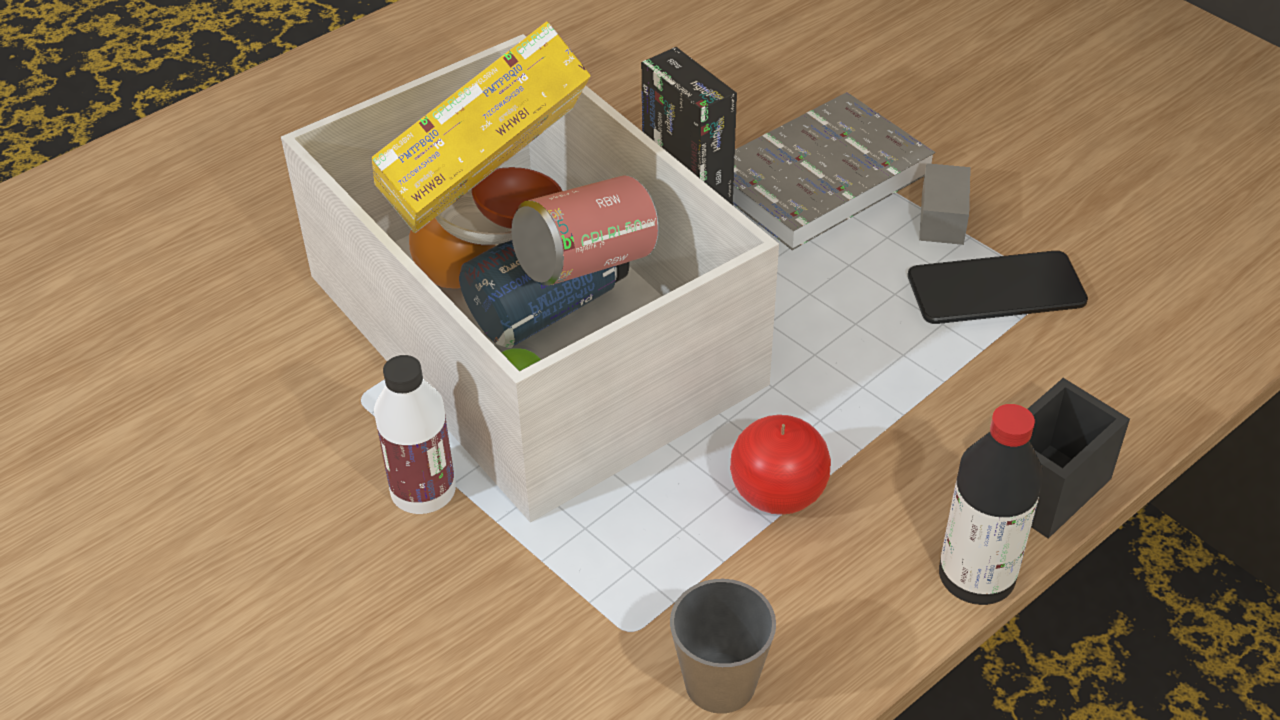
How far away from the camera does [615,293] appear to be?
1509mm

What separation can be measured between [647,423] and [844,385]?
7.83 inches

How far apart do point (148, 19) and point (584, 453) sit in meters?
2.283

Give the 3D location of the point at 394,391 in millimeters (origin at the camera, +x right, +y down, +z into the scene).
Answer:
(-193, 25, 1242)

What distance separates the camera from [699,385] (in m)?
1.357

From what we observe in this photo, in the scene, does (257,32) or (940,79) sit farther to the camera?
(257,32)

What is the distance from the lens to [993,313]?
4.848 ft

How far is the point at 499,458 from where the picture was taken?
1.313 metres

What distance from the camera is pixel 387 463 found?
1.298 m

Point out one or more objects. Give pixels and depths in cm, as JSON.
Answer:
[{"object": "book", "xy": [824, 169], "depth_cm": 159.8}, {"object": "phone", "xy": [996, 287], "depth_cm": 150.0}]

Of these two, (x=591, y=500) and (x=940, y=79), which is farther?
(x=940, y=79)

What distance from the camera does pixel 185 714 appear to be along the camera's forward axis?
119.9cm

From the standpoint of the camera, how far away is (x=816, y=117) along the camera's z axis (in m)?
1.658

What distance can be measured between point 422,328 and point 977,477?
0.473 m

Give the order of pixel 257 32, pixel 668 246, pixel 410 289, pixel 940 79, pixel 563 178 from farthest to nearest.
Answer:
pixel 257 32
pixel 940 79
pixel 563 178
pixel 668 246
pixel 410 289

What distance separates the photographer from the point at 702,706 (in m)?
1.192

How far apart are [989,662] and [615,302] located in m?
0.930

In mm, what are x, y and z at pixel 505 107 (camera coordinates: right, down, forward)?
(-109, -204, 1281)
